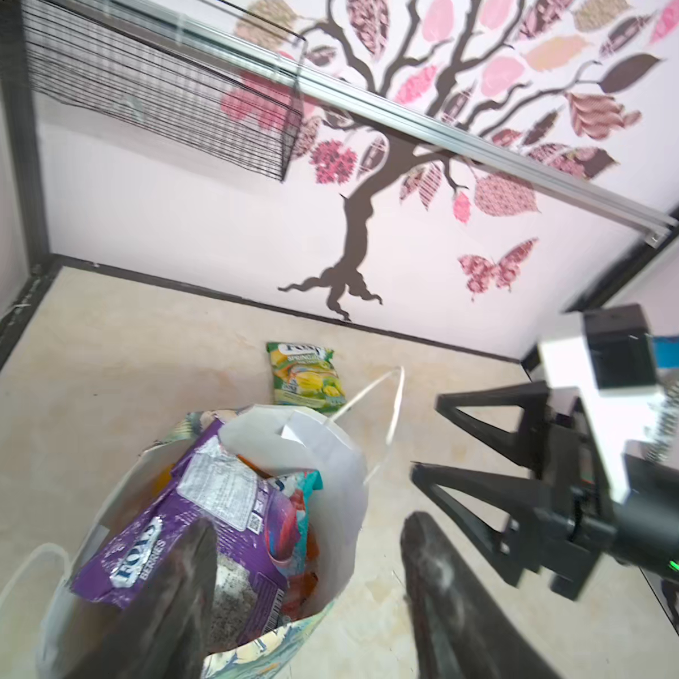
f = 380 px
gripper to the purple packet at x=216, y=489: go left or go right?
left

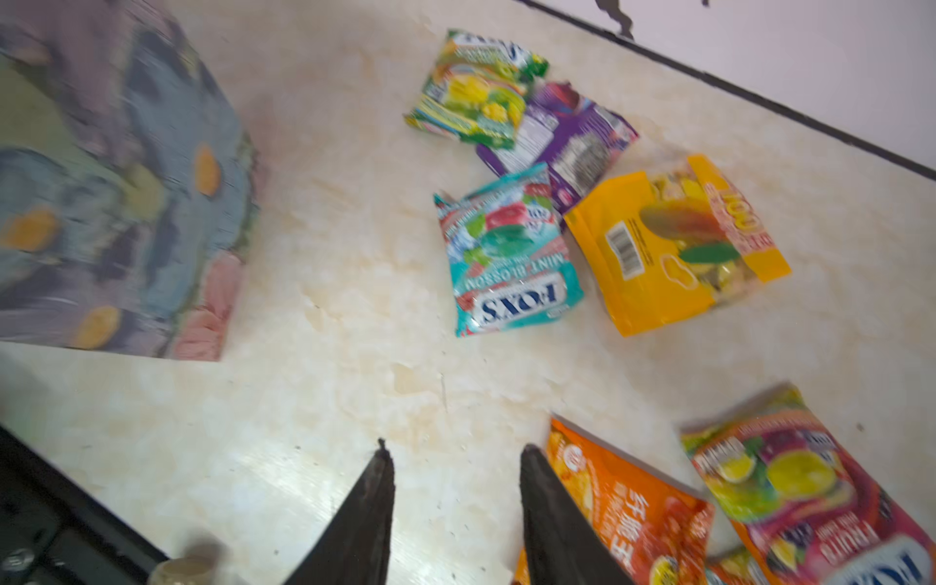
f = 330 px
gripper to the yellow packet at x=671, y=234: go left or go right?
right

